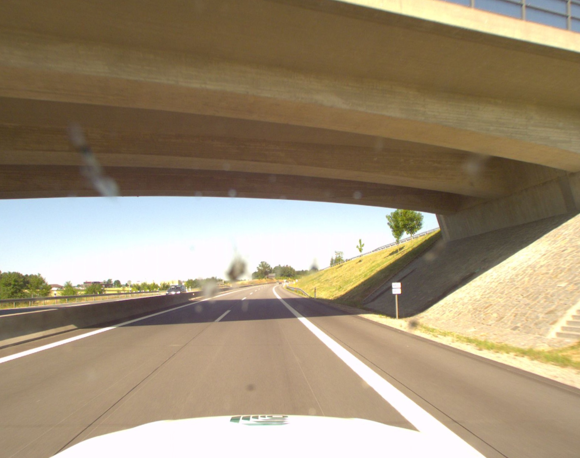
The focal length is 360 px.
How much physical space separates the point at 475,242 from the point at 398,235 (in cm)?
3433

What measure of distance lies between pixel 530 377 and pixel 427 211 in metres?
24.5

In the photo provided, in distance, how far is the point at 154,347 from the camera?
8.00 metres

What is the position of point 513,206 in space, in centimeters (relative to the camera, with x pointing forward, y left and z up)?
(2300, -1304, 113)

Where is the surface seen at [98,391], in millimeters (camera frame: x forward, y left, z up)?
(4557, 2734, -2270)

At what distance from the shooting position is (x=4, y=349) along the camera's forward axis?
766 cm

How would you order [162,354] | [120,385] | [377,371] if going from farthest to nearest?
[162,354]
[377,371]
[120,385]

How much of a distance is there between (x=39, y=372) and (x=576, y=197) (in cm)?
2271

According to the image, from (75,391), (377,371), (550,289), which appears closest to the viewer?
(75,391)

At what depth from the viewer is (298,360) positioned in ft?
21.9

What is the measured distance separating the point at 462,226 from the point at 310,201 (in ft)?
39.7

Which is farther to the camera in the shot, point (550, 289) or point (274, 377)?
point (550, 289)

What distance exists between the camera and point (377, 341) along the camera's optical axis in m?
9.15

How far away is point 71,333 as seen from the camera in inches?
408

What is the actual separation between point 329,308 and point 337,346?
39.8ft

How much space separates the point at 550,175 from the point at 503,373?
696 inches

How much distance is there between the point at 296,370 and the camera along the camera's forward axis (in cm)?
591

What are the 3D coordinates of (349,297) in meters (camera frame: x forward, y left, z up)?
(33.37, -5.37, -6.43)

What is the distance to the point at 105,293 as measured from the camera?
48354mm

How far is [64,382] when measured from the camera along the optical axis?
4962 mm

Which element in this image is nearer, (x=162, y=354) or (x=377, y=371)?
(x=377, y=371)

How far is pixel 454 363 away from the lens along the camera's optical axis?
666cm
